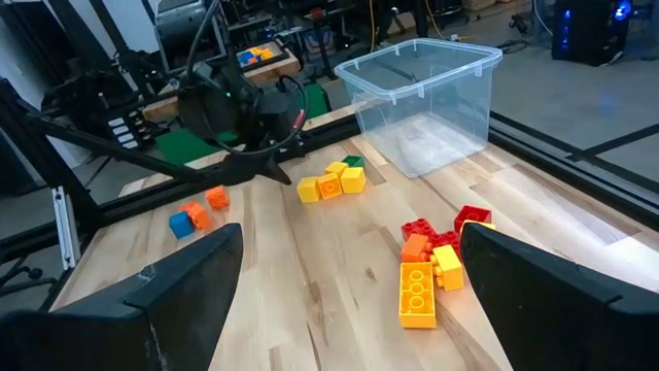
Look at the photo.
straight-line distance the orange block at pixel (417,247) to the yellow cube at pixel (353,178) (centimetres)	18.7
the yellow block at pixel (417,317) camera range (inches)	11.9
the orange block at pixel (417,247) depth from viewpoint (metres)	0.356
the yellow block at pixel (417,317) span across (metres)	0.031
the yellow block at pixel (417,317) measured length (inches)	2.5
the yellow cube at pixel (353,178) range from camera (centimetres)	51.7
